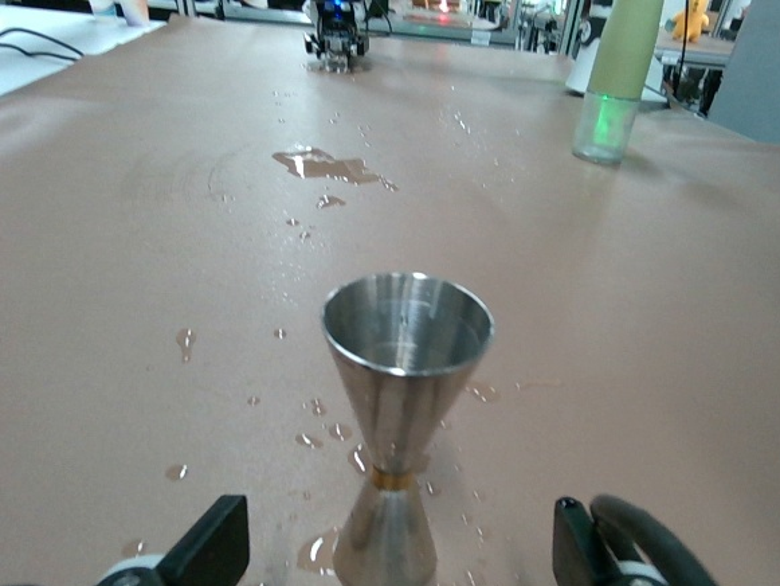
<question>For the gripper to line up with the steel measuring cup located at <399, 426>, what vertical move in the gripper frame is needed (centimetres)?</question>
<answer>4 centimetres up</answer>
